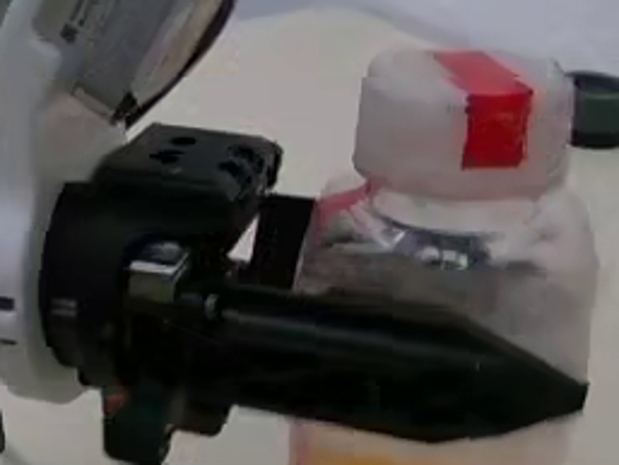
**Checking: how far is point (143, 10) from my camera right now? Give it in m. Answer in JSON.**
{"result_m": 0.178}

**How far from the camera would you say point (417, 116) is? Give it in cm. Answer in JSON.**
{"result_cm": 17.2}

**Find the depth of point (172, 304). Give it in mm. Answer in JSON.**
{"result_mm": 187}

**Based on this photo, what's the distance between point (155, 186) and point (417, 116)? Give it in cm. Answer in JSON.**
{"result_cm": 5.9}

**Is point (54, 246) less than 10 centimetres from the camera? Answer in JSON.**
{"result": false}

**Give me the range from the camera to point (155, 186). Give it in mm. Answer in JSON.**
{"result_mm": 199}

